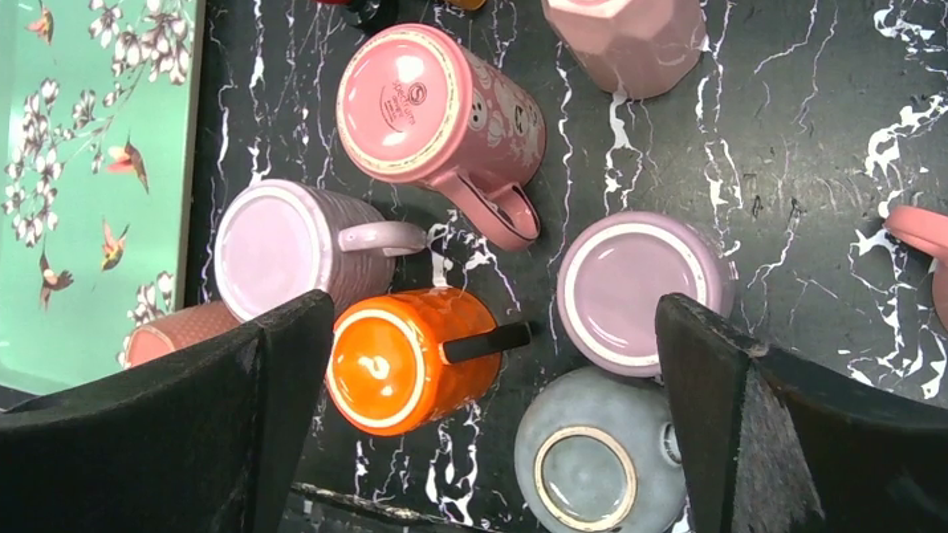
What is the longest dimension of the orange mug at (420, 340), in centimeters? 11.5 cm
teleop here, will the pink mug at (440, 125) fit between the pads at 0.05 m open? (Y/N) N
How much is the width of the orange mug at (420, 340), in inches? 3.1 in
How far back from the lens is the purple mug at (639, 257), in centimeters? 28.3 cm
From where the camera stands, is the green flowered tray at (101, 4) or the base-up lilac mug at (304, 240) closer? the base-up lilac mug
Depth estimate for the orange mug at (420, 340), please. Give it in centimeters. 32.9 cm
